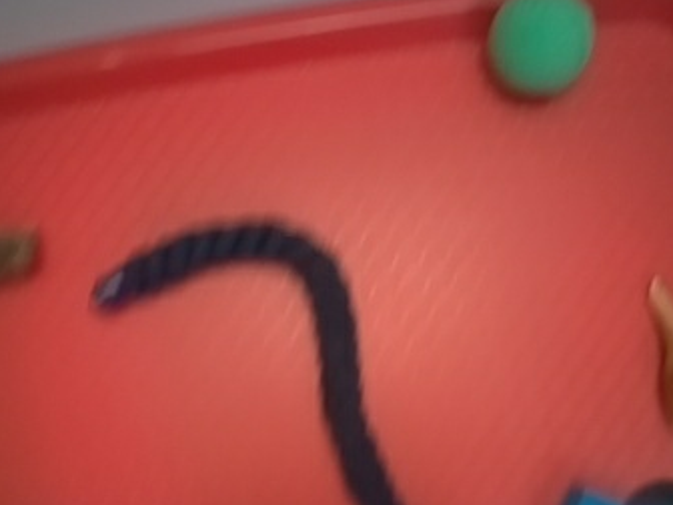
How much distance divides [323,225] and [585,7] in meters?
0.133

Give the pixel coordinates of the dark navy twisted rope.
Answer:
[341, 385]

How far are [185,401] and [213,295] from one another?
0.145ft

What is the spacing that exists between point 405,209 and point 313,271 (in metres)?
0.046

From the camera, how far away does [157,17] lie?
10.74 inches

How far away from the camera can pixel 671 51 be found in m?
0.284

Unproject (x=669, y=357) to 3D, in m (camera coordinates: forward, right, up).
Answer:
(0.256, 0.135, -0.041)

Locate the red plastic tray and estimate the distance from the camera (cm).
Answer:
[31,119], 28.6 cm

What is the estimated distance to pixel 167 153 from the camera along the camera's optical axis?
0.924 ft

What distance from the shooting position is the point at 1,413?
0.265 metres

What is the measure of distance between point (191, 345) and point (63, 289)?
0.057m

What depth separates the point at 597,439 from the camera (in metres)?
0.257

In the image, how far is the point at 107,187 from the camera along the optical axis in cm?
28.0

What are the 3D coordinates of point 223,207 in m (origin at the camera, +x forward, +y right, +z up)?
(0.277, -0.046, 0.018)

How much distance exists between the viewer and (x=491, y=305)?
0.267 meters

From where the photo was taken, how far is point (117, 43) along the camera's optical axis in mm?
278
